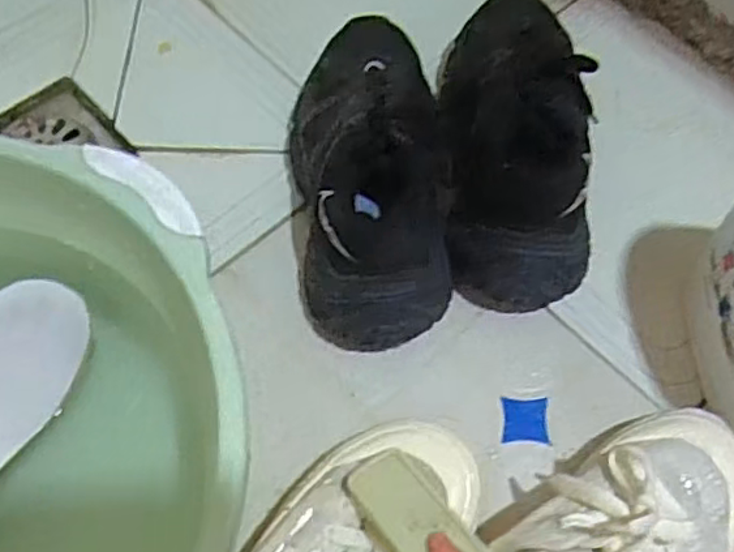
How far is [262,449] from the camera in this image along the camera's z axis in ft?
1.64

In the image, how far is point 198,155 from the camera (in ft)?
2.02

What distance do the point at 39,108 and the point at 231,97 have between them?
0.16 metres

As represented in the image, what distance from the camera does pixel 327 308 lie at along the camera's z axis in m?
0.52

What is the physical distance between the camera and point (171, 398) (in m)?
0.49

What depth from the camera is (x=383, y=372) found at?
528mm

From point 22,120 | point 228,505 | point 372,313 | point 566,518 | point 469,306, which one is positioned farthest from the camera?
point 22,120

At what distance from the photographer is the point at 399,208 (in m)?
0.48

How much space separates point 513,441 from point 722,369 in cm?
14.1

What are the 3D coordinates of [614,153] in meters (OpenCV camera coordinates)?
(0.195, -0.097, 0.611)

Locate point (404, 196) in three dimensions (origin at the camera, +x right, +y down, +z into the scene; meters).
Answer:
(0.024, -0.050, 0.486)

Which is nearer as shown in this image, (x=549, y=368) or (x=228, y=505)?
(x=228, y=505)

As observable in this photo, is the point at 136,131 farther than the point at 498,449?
Yes

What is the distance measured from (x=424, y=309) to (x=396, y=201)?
74mm

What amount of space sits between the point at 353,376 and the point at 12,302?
0.22 meters

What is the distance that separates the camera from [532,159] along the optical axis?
0.52 meters

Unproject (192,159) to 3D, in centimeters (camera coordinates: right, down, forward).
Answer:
(-13.8, -9.2, 61.4)

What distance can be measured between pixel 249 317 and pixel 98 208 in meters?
0.15

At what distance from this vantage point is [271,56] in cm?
65.8

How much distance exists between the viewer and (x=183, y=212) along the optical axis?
0.41m

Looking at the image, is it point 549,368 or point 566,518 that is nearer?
point 566,518

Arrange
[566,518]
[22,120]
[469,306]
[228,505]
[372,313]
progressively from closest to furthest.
[228,505], [566,518], [372,313], [469,306], [22,120]

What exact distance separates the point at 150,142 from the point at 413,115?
0.24 metres
